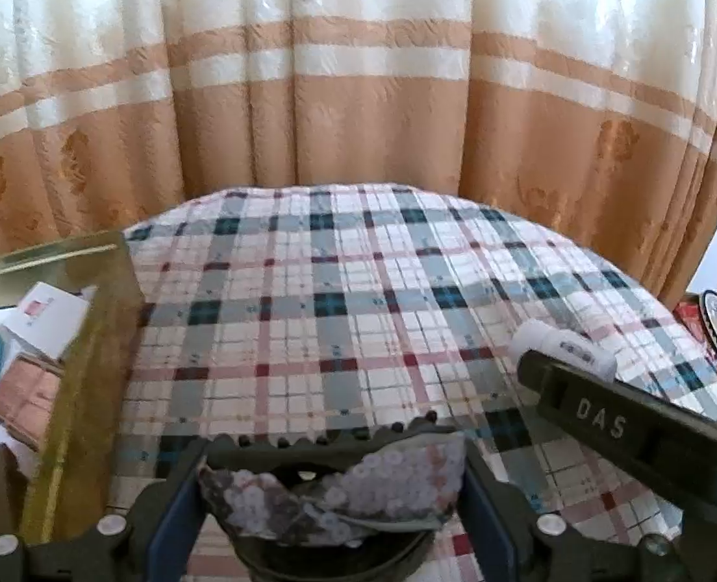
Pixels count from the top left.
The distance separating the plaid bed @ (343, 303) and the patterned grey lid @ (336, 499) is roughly 0.187 metres.
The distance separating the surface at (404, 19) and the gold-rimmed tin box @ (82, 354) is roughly 0.406 metres.
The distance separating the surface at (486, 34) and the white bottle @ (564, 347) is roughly 0.391 metres.
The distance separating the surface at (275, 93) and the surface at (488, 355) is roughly 0.333 metres.
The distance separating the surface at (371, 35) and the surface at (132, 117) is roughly 0.280 metres.
